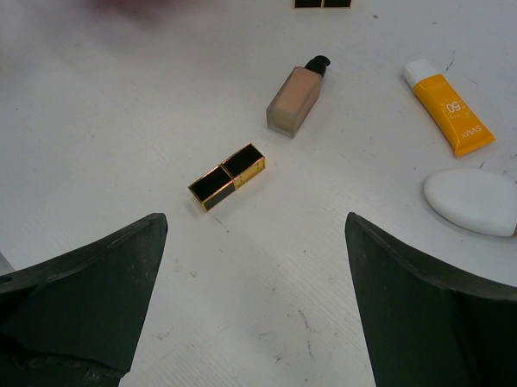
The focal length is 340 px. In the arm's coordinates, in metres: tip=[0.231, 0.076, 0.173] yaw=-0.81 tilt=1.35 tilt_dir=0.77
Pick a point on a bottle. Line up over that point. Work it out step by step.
Bottle: at (295, 102)
Where the gripper would land: (264, 287)
Error right in the picture ≈ 0.029 m
Error up in the picture ≈ 0.174 m
Picture right, in the arm's axes = (cos(yaw), sin(yaw)) = (cos(-0.81), sin(-0.81)) = (0.689, -0.724)
Picture up, in the arm's axes = (-sin(yaw), cos(yaw)) = (0.724, 0.689)
Move = error right × picture right + error up × picture up = 0.029 × (0.689, -0.724) + 0.174 × (0.724, 0.689) = (0.146, 0.099) m
Target = tip + move = (0.231, 0.076) + (0.146, 0.099) = (0.377, 0.175) m
Distance to move = √(0.146² + 0.099²) = 0.176 m
Lined up to begin with (within 0.02 m)? 0.176 ≥ 0.02, so no
